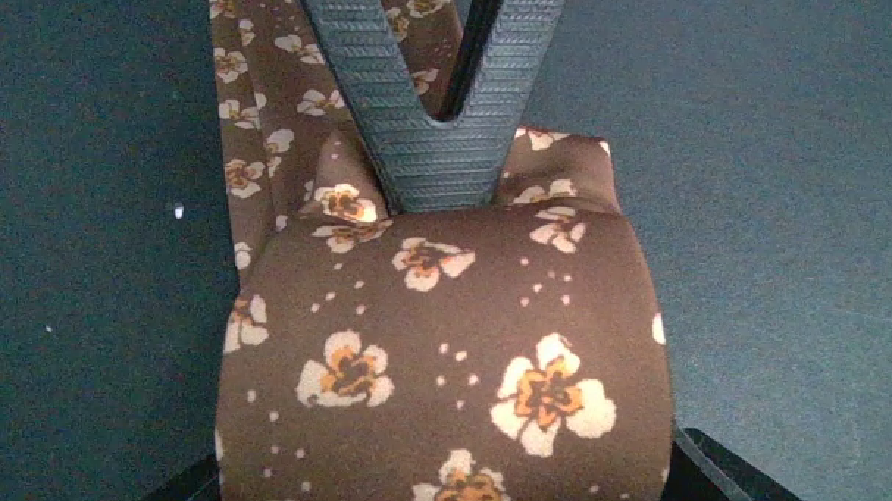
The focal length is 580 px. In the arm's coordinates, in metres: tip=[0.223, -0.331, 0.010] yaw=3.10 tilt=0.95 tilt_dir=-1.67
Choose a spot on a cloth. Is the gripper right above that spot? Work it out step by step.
Cloth: pixel (446, 376)
Going straight down, the gripper lands at: (475, 459)
Offset right in the picture ≈ -0.005 m
Offset up in the picture ≈ 0.004 m
Picture right, in the arm's axes = (cos(yaw), sin(yaw)) = (cos(3.10), sin(3.10)) = (-0.999, 0.042)
Picture up, in the arm's axes = (-sin(yaw), cos(yaw)) = (-0.042, -0.999)
Move = offset right × picture right + offset up × picture up = -0.005 × (-0.999, 0.042) + 0.004 × (-0.042, -0.999) = (0.005, -0.004) m
Target = tip + move = (0.223, -0.331) + (0.005, -0.004) = (0.228, -0.335) m
Length of the move = √(0.005² + (-0.004)²) = 0.006 m
Lined up (within 0.02 m)? 0.006 < 0.02, so yes
